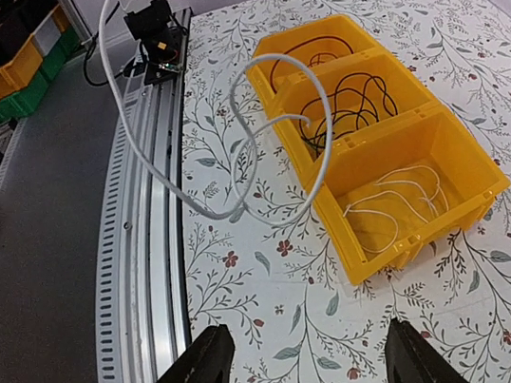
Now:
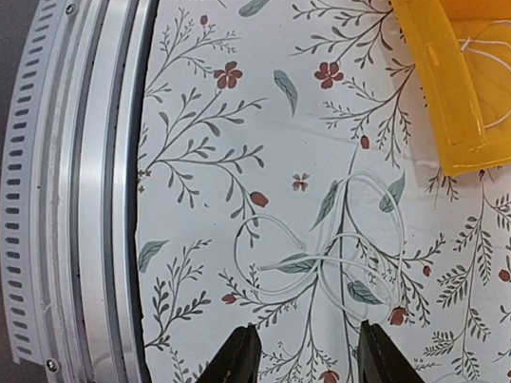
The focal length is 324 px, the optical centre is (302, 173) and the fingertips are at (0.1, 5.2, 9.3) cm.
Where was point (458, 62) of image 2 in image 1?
[341, 224]
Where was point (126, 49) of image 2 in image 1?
[168, 250]
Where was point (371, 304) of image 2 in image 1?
[334, 369]
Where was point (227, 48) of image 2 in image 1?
[227, 244]
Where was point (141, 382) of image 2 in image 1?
out of view
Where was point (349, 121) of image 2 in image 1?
[300, 271]
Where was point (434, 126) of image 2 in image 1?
[341, 262]
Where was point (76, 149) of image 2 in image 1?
[148, 312]
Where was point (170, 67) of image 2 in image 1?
[197, 259]
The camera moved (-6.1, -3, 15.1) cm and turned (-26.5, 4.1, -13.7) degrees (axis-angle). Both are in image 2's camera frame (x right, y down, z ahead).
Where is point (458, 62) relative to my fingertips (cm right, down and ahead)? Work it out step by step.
In image 1: (341, 224)
Lens distortion: too large to triangulate
Depth by eye ≈ 15.1 cm
Right of the camera ≈ 8.2 cm
Down from the camera ≈ -5.9 cm
Offset = (right, down, depth) - fingertips = (8.2, -5.9, 15.1) - (0.1, 5.2, 9.3) = (8.1, -11.1, 5.8) cm
Is that point where the fingertips would close? no
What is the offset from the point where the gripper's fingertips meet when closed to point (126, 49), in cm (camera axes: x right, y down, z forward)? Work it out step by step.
In image 1: (168, 250)
Lens distortion: too large to triangulate
Depth by eye ≈ 19.5 cm
Right of the camera ≈ -12.4 cm
Down from the camera ≈ -8.7 cm
Offset = (right, down, depth) - fingertips = (-12.4, -8.7, 19.5) - (0.1, 5.2, 9.3) = (-12.5, -13.9, 10.2) cm
Is that point where the fingertips would close? no
